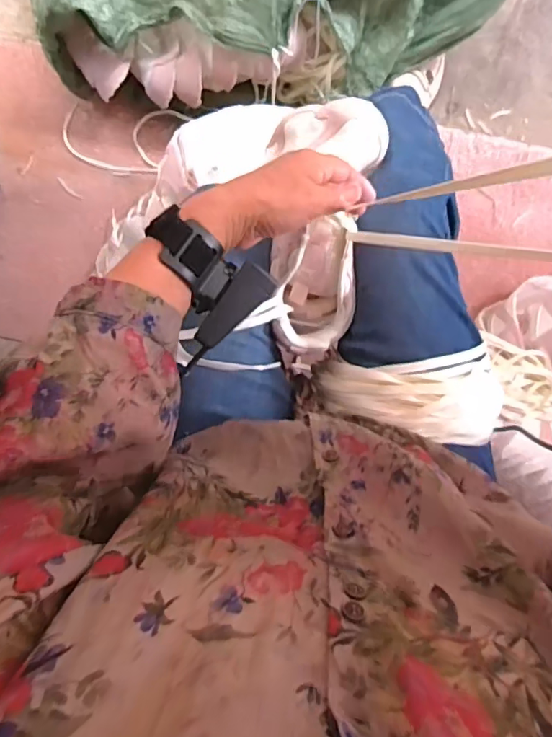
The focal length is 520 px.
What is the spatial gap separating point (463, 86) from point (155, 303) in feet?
2.569

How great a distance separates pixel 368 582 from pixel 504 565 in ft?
0.246

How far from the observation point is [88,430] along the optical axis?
28.4cm

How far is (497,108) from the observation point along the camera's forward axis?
86.5cm

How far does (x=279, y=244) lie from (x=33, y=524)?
13.08 inches

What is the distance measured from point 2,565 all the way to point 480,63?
0.970 m

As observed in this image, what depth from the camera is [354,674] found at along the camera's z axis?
9.04 inches

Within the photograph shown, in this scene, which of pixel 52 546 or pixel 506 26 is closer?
pixel 52 546

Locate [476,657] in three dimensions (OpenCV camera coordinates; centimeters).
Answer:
(9.1, 13.1, 23.7)

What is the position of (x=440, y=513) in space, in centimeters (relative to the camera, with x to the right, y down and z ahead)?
(10.5, 9.2, 33.1)

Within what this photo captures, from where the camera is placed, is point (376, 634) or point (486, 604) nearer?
point (376, 634)

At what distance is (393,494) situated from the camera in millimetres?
366

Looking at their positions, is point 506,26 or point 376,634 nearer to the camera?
point 376,634

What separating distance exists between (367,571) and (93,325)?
0.696 ft

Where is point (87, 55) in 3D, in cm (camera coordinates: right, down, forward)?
(-28.2, -46.8, 77.8)

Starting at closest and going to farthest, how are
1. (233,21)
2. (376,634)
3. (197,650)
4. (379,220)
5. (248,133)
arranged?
1. (197,650)
2. (376,634)
3. (379,220)
4. (233,21)
5. (248,133)

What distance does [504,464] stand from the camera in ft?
2.650

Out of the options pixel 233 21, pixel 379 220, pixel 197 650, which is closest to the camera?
pixel 197 650

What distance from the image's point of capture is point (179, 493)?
1.119 feet

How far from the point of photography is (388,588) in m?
0.278

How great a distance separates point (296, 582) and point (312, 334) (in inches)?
11.47

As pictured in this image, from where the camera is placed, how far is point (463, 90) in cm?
86.1

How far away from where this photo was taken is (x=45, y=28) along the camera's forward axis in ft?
2.272
